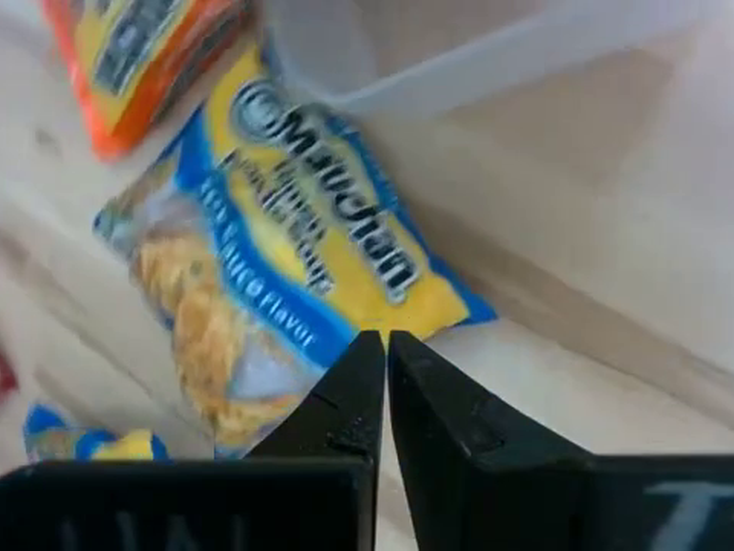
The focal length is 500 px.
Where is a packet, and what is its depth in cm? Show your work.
Location: (262, 231)
Opposite edges: (153, 302), (384, 176)
Size in the image = √((384 − 153)² + (302 − 176)²) = 263 px
Real size ≈ 10.2 cm
Distance = focal length × real size / size in the image = 500 × 10.2 / 263 = 19.4 cm
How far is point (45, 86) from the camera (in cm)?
25.7
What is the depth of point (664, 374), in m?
0.161
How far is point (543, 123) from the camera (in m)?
0.168
